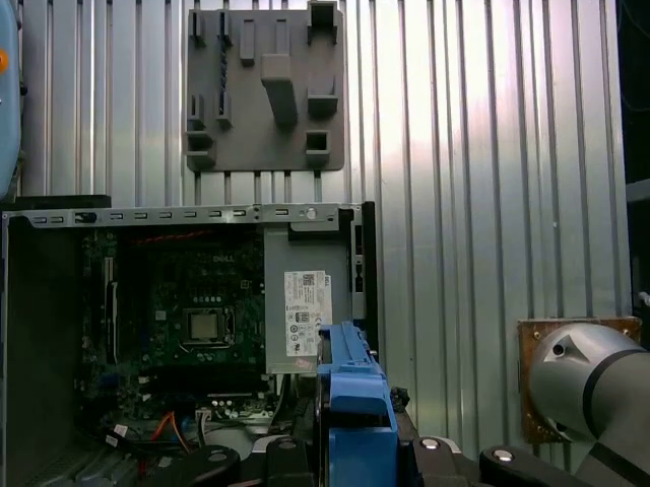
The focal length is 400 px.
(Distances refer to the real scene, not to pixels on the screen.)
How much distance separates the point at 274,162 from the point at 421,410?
377mm

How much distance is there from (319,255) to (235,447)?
0.300 meters

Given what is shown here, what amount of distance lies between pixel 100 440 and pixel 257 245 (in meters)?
0.280

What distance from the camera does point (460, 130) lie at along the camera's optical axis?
0.537 meters

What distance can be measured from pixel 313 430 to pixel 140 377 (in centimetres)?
42.8

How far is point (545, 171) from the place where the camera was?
0.535 m

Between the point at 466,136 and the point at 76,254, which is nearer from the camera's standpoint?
the point at 76,254

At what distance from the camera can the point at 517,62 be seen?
543 millimetres

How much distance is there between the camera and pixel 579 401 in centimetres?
43.1

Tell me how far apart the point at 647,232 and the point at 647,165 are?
46.0 centimetres

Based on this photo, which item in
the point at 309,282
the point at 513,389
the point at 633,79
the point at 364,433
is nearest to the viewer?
the point at 364,433

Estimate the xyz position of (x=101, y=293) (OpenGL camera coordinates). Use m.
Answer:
(-0.284, -0.058, -0.504)

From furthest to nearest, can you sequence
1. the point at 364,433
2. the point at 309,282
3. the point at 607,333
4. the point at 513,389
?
the point at 513,389
the point at 607,333
the point at 309,282
the point at 364,433

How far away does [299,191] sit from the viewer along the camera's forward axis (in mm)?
531

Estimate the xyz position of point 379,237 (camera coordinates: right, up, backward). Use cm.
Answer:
(7.1, 1.3, -53.0)

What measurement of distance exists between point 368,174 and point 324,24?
20.7 cm

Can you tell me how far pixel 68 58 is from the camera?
0.535 meters

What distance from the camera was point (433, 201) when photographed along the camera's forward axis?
533mm

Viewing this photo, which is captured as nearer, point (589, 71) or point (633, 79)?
point (589, 71)

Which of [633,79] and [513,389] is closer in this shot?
[513,389]

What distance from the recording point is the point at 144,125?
53.1 centimetres

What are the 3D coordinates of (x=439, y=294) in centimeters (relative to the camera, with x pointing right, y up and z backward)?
(15.0, -6.1, -52.8)

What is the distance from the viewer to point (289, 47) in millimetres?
529
